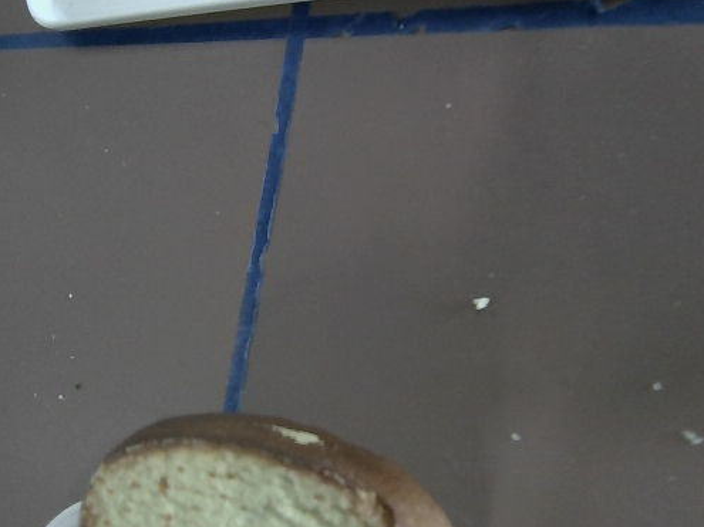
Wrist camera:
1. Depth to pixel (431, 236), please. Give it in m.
0.258 metres
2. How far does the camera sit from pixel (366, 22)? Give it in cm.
28.1 centimetres
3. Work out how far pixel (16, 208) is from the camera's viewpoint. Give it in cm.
40.7 centimetres
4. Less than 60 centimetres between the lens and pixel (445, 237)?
yep
